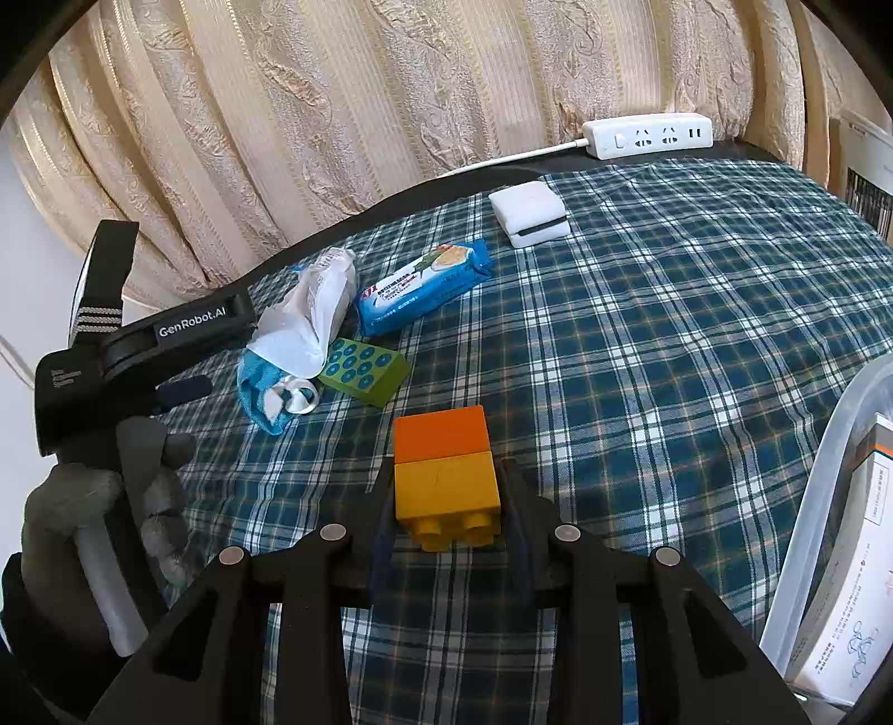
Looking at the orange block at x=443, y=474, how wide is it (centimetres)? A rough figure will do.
About 3 cm across.
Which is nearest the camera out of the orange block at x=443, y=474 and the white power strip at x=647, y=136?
It's the orange block.
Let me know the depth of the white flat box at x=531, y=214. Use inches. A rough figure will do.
Roughly 8 in from the viewpoint.
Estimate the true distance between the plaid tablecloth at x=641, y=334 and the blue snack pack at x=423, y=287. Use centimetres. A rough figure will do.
Looks like 13 cm.
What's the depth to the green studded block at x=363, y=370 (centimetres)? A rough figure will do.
Depth: 18 cm.
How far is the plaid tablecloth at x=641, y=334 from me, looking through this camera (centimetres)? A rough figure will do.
It's roughly 15 cm from the lens.
